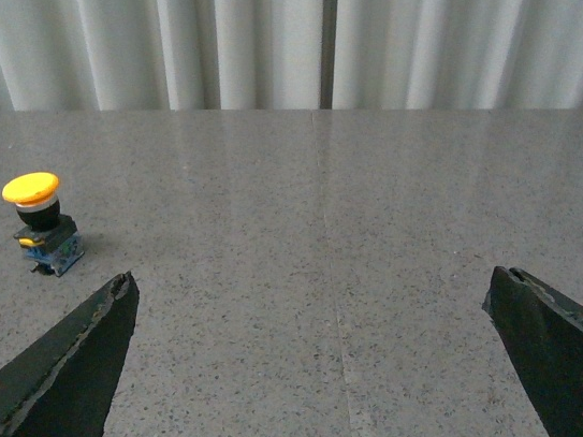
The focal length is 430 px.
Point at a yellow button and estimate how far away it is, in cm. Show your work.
Pixel: (32, 188)
Edges: (3, 188), (56, 188)
Size in the image = 56 - 3 = 53 px
Actual size: about 3.8 cm
Depth = focal length * actual size / size in the image = 430 * 3.8 / 53 = 30.8 cm
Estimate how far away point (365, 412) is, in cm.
24.1
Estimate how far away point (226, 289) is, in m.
0.33
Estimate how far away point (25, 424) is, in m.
0.06
